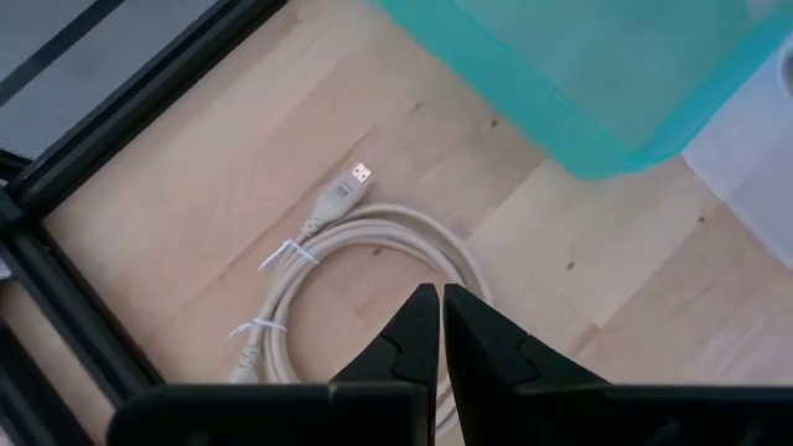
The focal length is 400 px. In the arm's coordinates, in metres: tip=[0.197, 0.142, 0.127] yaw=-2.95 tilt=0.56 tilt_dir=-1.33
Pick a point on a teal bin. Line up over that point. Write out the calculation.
Teal bin: at (610, 74)
Where the gripper would land: (424, 306)
Error right in the picture: about 0.123 m
Error up in the picture: about 0.146 m
Picture right, in the arm's axes = (cos(yaw), sin(yaw)) = (cos(-2.95), sin(-2.95)) = (-0.982, -0.190)
Picture up, in the arm's axes = (-sin(yaw), cos(yaw)) = (0.190, -0.982)
Move = error right * picture right + error up * picture up = 0.123 * (-0.982, -0.190) + 0.146 * (0.190, -0.982) = (-0.093, -0.167) m
New position = tip + move = (0.197, 0.142) + (-0.093, -0.167) = (0.104, -0.025) m
Length of the move = sqrt((-0.093)^2 + (-0.167)^2) = 0.191 m
Lined up already (within 0.02 m)? 0.191 >= 0.02, so no
